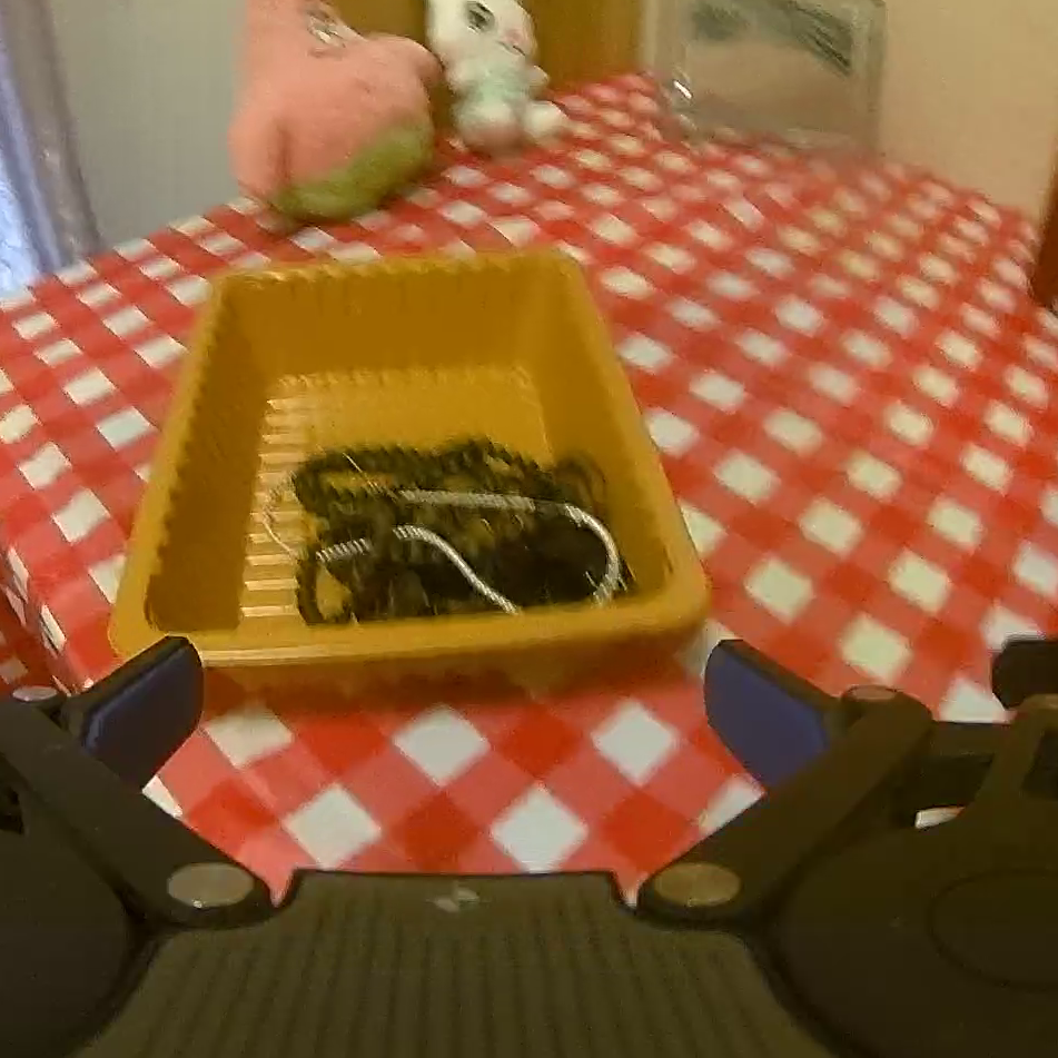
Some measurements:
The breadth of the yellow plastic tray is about 21.1 centimetres.
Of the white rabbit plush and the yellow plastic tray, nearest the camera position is the yellow plastic tray.
